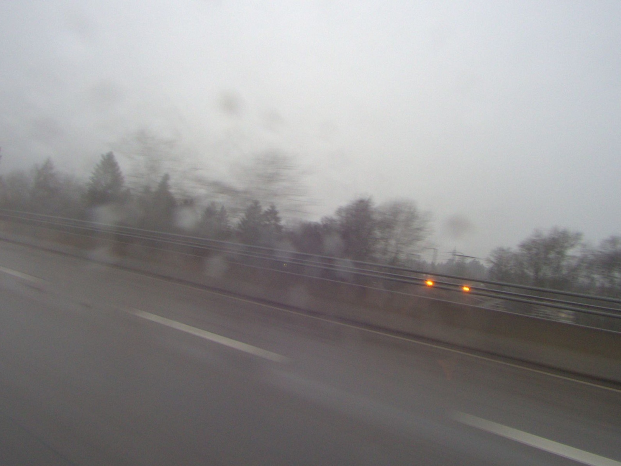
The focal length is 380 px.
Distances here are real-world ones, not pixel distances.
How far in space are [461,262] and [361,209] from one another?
56.2 ft

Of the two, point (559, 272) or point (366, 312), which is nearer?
point (366, 312)

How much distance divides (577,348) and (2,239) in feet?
68.6

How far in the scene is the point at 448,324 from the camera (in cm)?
781

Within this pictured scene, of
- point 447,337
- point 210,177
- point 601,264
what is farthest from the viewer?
point 601,264

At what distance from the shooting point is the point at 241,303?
9345 millimetres

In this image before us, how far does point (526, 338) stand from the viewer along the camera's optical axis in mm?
7166

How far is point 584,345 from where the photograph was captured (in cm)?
678

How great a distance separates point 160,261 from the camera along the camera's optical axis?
12116 mm

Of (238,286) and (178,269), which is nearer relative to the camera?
(238,286)

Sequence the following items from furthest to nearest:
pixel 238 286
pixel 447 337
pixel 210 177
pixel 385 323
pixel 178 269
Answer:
1. pixel 210 177
2. pixel 178 269
3. pixel 238 286
4. pixel 385 323
5. pixel 447 337

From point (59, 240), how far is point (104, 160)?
233ft

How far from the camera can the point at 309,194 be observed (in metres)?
21.8

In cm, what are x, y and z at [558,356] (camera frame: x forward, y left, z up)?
(686, -435, -208)

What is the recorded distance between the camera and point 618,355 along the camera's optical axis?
258 inches

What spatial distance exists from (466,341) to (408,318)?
1.18m

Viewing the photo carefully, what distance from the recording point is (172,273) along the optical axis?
38.0ft

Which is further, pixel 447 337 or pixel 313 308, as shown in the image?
pixel 313 308

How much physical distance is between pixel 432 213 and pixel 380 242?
7810 millimetres

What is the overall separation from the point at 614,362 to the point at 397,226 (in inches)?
1683

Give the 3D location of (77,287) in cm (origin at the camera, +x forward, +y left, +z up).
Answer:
(803, 504, -113)

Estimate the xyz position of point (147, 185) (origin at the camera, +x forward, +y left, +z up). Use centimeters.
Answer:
(2284, 989, 278)

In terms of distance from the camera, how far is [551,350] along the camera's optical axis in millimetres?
6961
